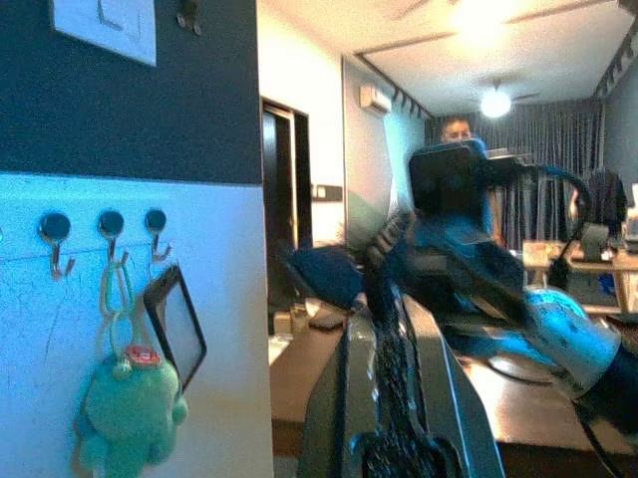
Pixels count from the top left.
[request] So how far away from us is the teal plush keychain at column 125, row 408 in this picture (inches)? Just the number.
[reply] 11.1
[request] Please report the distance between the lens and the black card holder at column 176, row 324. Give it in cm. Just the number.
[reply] 35.4
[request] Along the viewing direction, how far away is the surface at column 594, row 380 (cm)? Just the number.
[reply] 27.9
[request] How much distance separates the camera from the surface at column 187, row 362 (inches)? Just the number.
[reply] 14.4
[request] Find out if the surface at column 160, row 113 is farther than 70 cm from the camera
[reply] Nope
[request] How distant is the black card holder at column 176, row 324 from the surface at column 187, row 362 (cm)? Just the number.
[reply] 4.0
